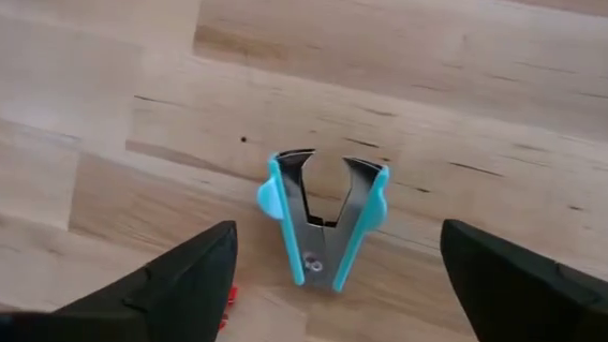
Input: Please tell me whether the spot at pixel 370,149 or the spot at pixel 8,159 is farther from the camera.
Output: spot at pixel 8,159
Input: Given the spot at pixel 502,169 and the spot at pixel 192,189, return the one farther from the camera.
Output: spot at pixel 192,189
Input: For this image, determine the depth of the spot at pixel 377,30. (Unit: cm) Just the number.
Output: 13.6
Input: Let me know the depth of the spot at pixel 427,244. (Unit: cm) Just the number.
Output: 13.8
Input: Give me the range from the camera to the spot at pixel 444,280. (Unit: cm) Just the number.
Output: 13.8
